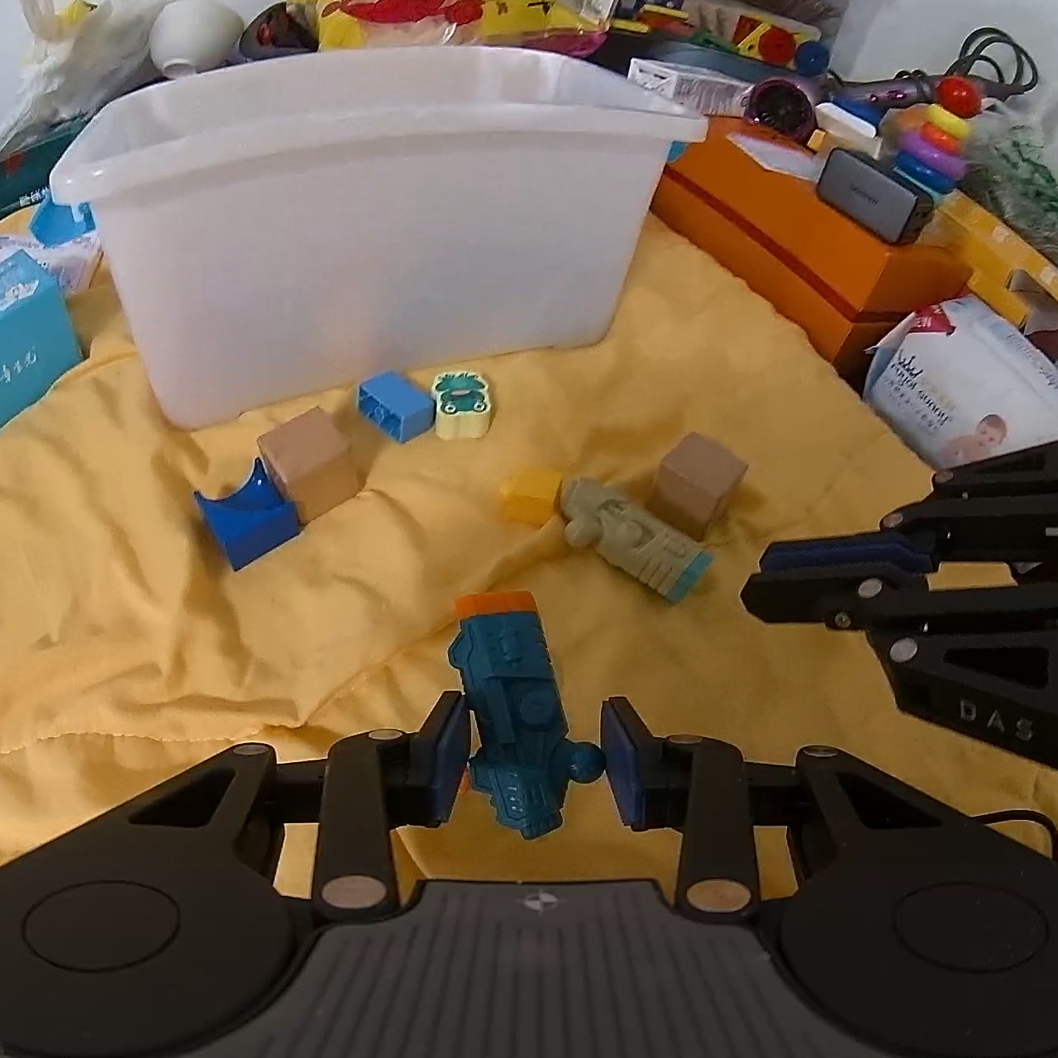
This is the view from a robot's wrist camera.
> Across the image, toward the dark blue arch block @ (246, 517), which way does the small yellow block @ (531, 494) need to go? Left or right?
left
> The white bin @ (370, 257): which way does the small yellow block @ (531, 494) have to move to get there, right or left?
left
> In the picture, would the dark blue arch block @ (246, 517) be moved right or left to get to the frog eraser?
right
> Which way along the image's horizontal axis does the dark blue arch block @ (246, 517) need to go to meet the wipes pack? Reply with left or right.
right
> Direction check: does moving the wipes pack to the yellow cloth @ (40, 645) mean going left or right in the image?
left
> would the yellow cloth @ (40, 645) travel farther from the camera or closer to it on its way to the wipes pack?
farther
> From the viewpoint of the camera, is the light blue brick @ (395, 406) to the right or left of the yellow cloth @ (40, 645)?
right
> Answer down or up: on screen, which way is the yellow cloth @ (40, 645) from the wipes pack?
down
